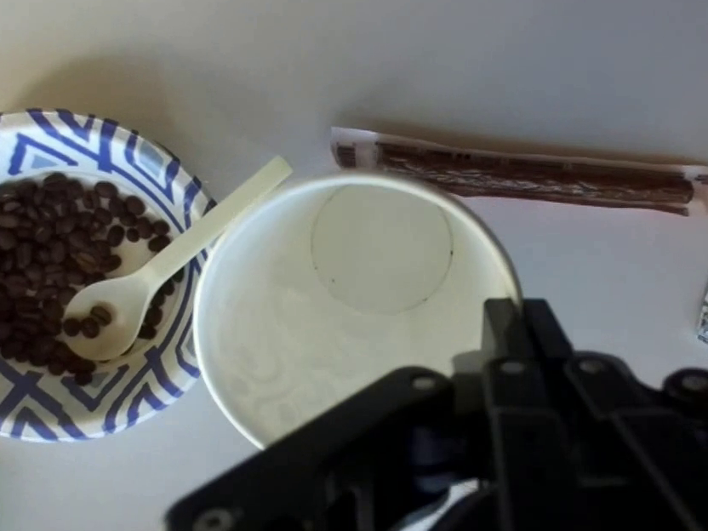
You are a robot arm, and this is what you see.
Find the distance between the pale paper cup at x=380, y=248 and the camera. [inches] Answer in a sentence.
From where the picture was taken, the pale paper cup at x=380, y=248 is about 9.0 in away.
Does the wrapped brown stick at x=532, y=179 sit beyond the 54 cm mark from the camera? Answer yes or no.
No.
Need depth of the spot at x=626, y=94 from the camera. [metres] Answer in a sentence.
Measured from the camera, the spot at x=626, y=94 is 0.363 m away.
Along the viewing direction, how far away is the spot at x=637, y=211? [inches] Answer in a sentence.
The spot at x=637, y=211 sits 14.5 in from the camera.
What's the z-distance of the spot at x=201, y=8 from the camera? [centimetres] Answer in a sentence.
From the lens, the spot at x=201, y=8 is about 32.8 cm away.
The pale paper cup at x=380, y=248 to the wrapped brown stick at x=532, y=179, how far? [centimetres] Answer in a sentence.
The vector from the pale paper cup at x=380, y=248 to the wrapped brown stick at x=532, y=179 has a length of 15.8 cm.
